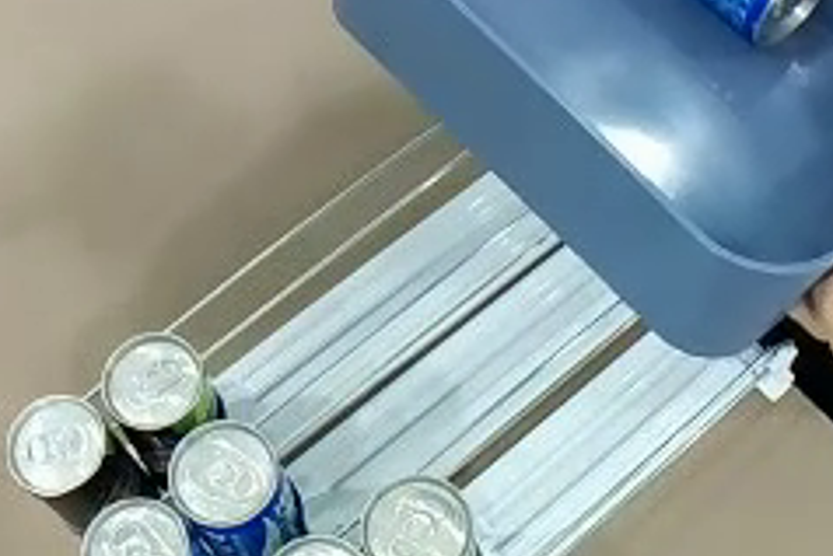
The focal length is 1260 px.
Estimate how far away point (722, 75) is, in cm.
57.5
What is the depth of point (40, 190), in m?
0.79
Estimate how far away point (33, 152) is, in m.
0.80
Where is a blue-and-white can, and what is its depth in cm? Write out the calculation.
Pixel: (236, 494)
Opposite edges: (198, 530), (288, 476)
Apparent size = sqrt((288 - 198)**2 + (530 - 476)**2) = 105 px
Physical size ~ 4.8 cm
Distance from the camera = focal length * physical size / apparent size = 1260 * 4.8 / 105 = 57.6 cm
